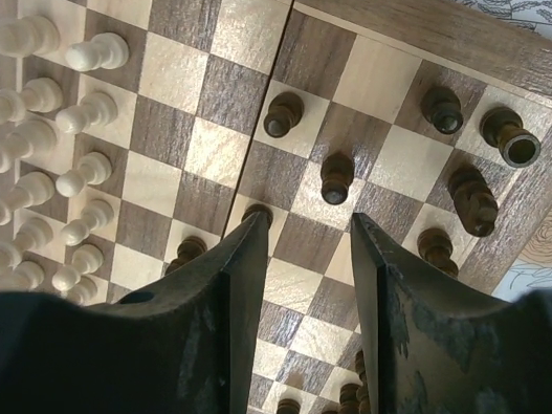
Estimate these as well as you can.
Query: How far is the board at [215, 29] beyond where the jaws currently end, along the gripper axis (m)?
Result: roughly 0.080 metres
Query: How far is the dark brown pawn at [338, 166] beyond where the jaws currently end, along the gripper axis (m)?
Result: roughly 0.041 metres
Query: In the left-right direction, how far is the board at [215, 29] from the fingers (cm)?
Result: left: 4.0 centimetres
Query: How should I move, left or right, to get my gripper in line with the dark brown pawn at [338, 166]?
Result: right
